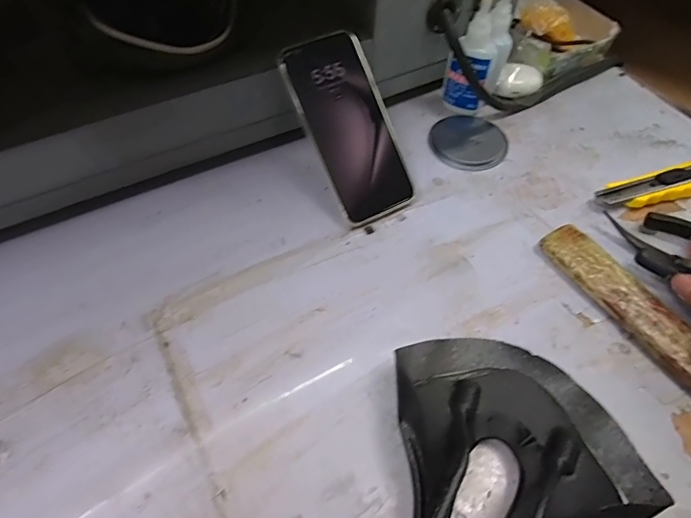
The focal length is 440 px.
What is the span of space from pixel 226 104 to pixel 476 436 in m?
0.354

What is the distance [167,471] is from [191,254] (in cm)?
17.7

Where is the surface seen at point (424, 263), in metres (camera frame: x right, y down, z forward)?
(0.068, 0.004, 0.386)

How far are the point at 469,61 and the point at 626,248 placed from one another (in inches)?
9.23

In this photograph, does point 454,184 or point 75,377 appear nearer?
point 75,377

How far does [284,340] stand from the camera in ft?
1.139

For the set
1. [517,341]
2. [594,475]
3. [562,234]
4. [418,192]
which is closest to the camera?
[594,475]

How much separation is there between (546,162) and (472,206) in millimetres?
106

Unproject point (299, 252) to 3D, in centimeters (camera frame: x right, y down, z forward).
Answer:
(-4.1, -0.5, 39.5)

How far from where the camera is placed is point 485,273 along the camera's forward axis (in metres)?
0.380

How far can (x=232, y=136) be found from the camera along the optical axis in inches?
17.10

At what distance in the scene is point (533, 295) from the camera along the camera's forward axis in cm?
37.0

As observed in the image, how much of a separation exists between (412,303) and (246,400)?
0.488ft

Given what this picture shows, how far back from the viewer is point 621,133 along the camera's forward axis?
1.600ft

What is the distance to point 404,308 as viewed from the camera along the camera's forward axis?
36.1 centimetres

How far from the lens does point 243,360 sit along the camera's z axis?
0.338 meters

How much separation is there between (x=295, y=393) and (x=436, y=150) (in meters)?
0.289

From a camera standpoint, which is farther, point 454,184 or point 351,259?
point 454,184

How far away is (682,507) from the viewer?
281 mm

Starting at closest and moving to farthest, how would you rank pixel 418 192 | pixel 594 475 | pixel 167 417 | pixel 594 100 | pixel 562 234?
1. pixel 594 475
2. pixel 167 417
3. pixel 562 234
4. pixel 418 192
5. pixel 594 100

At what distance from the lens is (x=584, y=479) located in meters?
0.264

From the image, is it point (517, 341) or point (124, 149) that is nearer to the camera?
point (517, 341)

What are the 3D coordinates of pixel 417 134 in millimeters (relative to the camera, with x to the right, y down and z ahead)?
(78, -134, 481)
